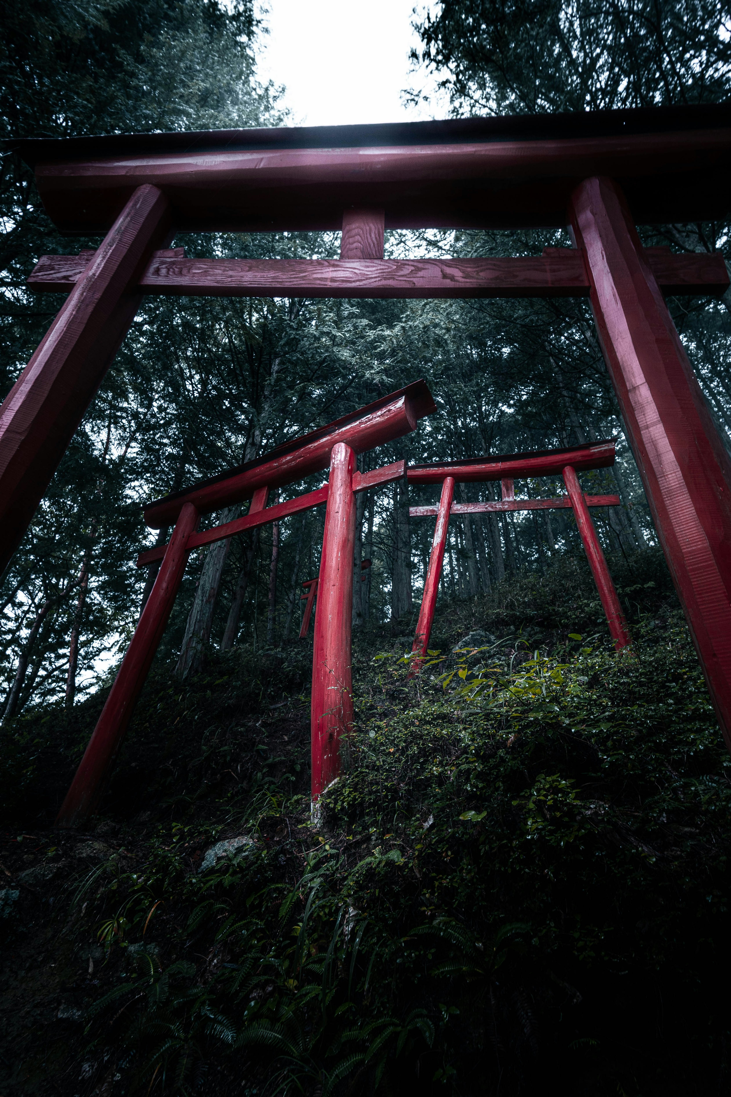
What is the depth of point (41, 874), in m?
3.053
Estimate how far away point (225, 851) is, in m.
2.953
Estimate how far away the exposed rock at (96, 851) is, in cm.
340.6
